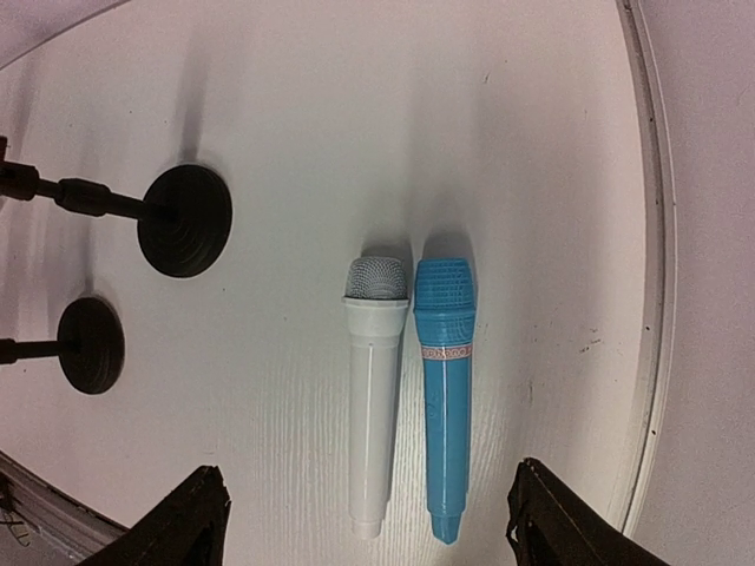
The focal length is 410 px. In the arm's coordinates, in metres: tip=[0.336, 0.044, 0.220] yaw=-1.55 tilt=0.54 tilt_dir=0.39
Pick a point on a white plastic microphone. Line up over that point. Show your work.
White plastic microphone: pixel (375, 390)
Going straight down, the gripper lands at: (424, 367)
Error right in the image ≈ -0.036 m
Error up in the image ≈ -0.018 m
Image right, in the arm's axes = (cos(yaw), sin(yaw)) = (cos(-1.55), sin(-1.55)) = (0.021, -1.000)
Image up, in the arm's axes = (-sin(yaw), cos(yaw)) = (1.000, 0.021)
Move = error right × image right + error up × image up = -0.036 × (0.021, -1.000) + (-0.018) × (1.000, 0.021) = (-0.019, 0.036) m
Goal = tip + move = (0.336, 0.044) + (-0.019, 0.036) = (0.317, 0.080) m
Distance to move = √((-0.019)² + 0.036²) = 0.041 m
Lined up before the move (within 0.02 m)? 0.041 ≥ 0.02, so no
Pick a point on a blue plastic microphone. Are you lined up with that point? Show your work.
Blue plastic microphone: pixel (446, 390)
Going straight down, the gripper lands at: (424, 367)
Error right in the image ≈ 0.016 m
Error up in the image ≈ -0.017 m
Image right, in the arm's axes = (cos(yaw), sin(yaw)) = (cos(-1.55), sin(-1.55)) = (0.021, -1.000)
Image up, in the arm's axes = (-sin(yaw), cos(yaw)) = (1.000, 0.021)
Move = error right × image right + error up × image up = 0.016 × (0.021, -1.000) + (-0.017) × (1.000, 0.021) = (-0.017, -0.016) m
Goal = tip + move = (0.336, 0.044) + (-0.017, -0.016) = (0.319, 0.028) m
Distance to move = √((-0.017)² + (-0.016)²) = 0.023 m
Lined up (within 0.02 m)? 0.023 ≥ 0.02, so no
